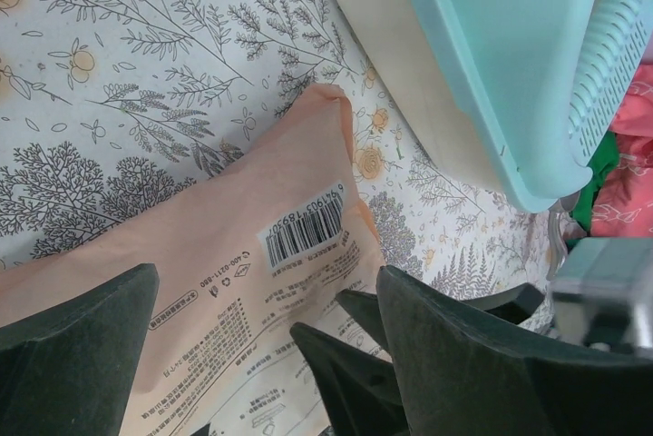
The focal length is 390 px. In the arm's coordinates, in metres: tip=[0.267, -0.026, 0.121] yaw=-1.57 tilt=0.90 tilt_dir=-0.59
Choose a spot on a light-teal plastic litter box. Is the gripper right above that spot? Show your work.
Light-teal plastic litter box: at (507, 72)
Where the gripper would land: (190, 238)
Gap right in the picture: about 0.177 m
Gap up in the picture: about 0.095 m
Picture right, in the arm's axes = (cos(yaw), sin(yaw)) = (cos(-1.57), sin(-1.57)) = (0.001, -1.000)
Picture up, in the arm's axes = (-sin(yaw), cos(yaw)) = (1.000, 0.001)
Move = gap right * picture right + gap up * picture up = 0.177 * (0.001, -1.000) + 0.095 * (1.000, 0.001) = (0.095, -0.177) m
Goal = tip + move = (0.267, -0.026) + (0.095, -0.177) = (0.362, -0.203) m
Distance to move = sqrt(0.095^2 + (-0.177)^2) = 0.201 m
Lined up (within 0.02 m)? 0.201 >= 0.02, so no
